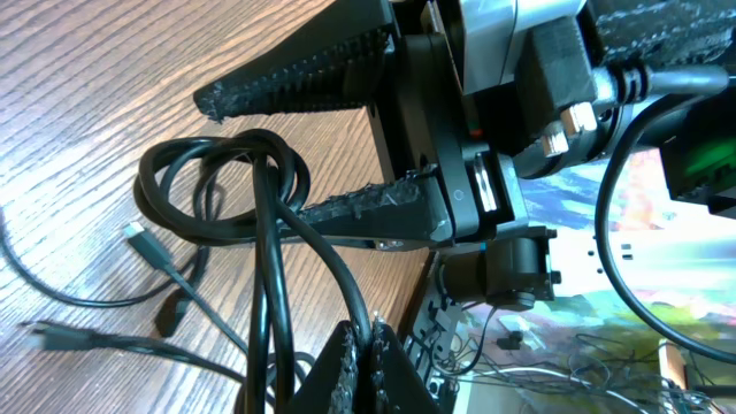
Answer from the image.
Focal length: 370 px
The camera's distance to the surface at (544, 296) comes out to 15.0 inches.
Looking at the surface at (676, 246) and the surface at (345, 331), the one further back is the surface at (676, 246).
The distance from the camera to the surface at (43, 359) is 9.7 inches.
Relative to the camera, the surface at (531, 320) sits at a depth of 61.1 inches.
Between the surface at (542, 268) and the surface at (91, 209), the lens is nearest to the surface at (91, 209).
